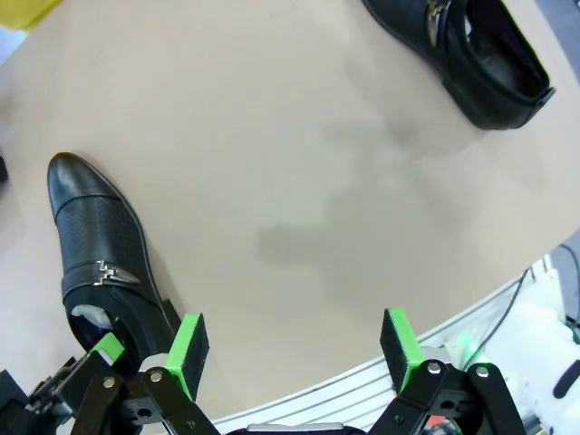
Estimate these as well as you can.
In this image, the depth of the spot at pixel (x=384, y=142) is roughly 302 mm.
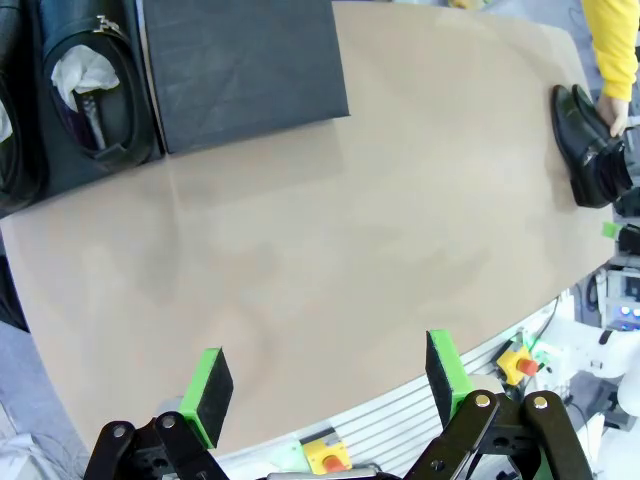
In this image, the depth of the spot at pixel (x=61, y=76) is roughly 215 mm.
